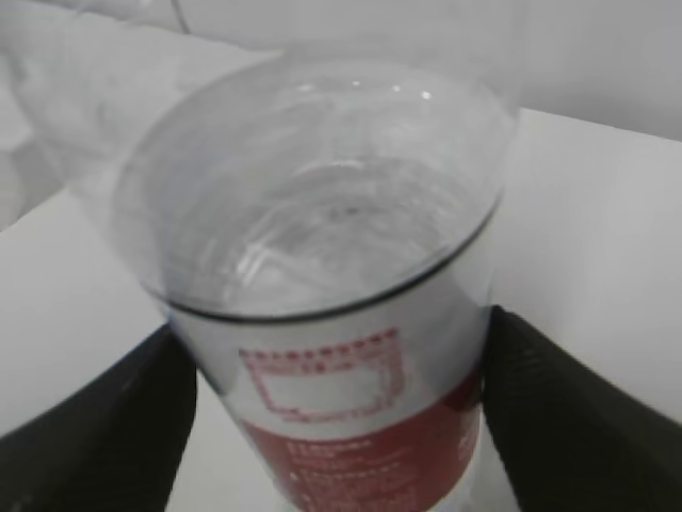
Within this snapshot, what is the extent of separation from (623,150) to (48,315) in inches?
10.75

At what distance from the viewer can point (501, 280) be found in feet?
0.69

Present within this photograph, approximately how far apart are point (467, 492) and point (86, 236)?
210 millimetres

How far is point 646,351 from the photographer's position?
0.18 m

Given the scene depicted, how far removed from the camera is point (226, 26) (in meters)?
0.44

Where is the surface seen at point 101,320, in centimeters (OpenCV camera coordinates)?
(-10.2, 3.5, 22.1)

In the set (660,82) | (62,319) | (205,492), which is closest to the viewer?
(205,492)

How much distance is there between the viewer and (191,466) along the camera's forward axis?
0.574 ft

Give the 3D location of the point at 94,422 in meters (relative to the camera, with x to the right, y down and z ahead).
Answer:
(-0.036, 0.026, 0.075)

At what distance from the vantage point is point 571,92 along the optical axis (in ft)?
1.07

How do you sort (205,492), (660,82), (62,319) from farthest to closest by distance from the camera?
(660,82), (62,319), (205,492)

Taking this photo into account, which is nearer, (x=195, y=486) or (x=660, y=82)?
(x=195, y=486)

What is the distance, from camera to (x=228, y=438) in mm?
180

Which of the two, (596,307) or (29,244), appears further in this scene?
(29,244)

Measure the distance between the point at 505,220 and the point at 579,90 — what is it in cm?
14.5

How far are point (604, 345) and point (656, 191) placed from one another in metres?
0.09

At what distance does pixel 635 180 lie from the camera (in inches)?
9.33

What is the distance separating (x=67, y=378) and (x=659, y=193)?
0.26 m

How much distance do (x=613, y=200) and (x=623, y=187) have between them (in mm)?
10

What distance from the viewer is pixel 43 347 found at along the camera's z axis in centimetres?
21.5

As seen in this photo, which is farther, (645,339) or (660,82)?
(660,82)

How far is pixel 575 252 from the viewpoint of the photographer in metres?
0.21

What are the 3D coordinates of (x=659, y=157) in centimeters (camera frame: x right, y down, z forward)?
(14.7, -3.7, 24.6)
